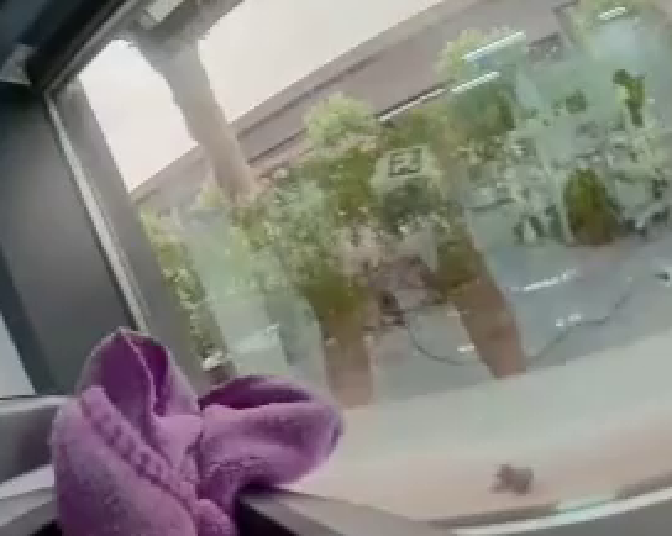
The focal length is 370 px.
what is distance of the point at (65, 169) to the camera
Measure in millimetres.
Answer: The depth is 304 millimetres.
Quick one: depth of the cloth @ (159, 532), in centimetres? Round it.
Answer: Close to 6 centimetres.
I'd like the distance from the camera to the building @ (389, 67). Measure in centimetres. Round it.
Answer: 27 centimetres, roughly.
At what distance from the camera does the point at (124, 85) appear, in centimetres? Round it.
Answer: 30 centimetres or so.
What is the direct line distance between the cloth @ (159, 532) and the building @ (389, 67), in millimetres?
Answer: Estimated: 298 millimetres.
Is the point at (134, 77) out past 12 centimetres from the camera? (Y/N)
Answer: Y
